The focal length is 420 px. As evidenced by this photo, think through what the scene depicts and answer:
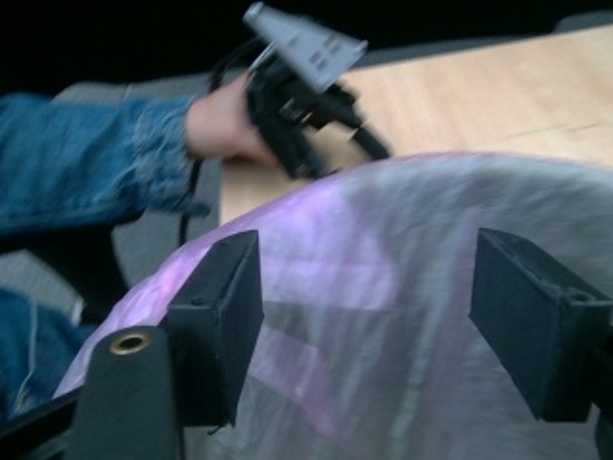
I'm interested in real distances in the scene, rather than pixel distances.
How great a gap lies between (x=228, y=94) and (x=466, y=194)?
0.30 meters

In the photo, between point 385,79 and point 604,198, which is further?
point 385,79

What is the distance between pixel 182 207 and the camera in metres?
0.43

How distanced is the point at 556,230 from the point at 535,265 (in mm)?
50

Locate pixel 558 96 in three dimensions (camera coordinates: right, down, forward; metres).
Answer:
(0.268, -0.142, 0.424)

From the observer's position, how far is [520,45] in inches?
19.08

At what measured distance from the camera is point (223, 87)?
397 millimetres

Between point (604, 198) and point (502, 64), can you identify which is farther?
point (502, 64)

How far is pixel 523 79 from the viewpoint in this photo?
44.8 centimetres

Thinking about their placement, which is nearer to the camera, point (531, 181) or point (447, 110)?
point (531, 181)

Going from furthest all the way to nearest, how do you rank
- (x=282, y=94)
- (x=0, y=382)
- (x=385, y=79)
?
(x=385, y=79) > (x=282, y=94) > (x=0, y=382)

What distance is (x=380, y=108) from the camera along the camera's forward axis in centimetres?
45.4

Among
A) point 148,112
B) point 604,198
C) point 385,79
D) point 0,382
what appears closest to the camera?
point 604,198

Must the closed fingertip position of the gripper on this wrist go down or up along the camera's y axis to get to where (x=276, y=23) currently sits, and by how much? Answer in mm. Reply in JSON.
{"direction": "up", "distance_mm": 147}

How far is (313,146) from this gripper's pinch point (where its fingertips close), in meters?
0.26

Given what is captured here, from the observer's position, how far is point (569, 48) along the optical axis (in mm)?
469

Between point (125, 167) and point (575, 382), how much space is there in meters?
0.41

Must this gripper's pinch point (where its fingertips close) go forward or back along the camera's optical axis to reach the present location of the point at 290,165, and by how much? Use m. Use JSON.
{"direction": "forward", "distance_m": 0.237}

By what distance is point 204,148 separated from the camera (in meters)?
0.41

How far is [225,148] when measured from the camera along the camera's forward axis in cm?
40.1

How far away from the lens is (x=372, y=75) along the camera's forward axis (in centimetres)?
48.8

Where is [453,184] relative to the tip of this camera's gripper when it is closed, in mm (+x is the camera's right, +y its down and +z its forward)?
(33, -22, 26)

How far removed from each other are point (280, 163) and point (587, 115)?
0.32 metres

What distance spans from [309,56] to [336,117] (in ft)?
0.27

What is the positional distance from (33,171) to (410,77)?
0.40 m

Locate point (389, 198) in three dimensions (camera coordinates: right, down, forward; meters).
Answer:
(0.029, -0.011, 0.143)

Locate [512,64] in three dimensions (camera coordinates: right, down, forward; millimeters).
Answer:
(239, -192, 466)
